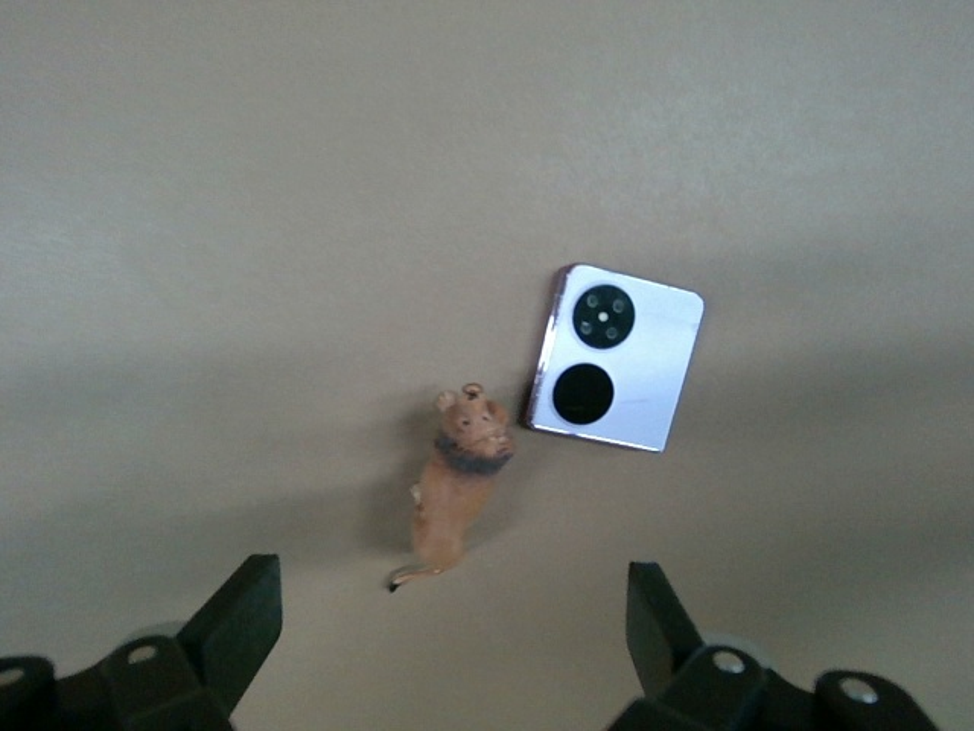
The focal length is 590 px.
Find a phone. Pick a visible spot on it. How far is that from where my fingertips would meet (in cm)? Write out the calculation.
Where the fingertips would meet: pixel (454, 595), depth ≈ 16.4 cm
Phone: pixel (620, 334), depth ≈ 29.1 cm
Forward = object depth - fingertip depth = 29.1 - 16.4 = 12.7 cm
Right of the fingertips ≈ 7.4 cm
Down from the fingertips ≈ -8.1 cm
Straight-line distance = sqrt(forward^2 + right^2 + down^2) = sqrt(12.7^2 + 7.4^2 + (-8.1)^2) = 16.8 cm
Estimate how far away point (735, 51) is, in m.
0.291
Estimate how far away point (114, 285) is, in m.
0.276
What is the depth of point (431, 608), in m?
0.323
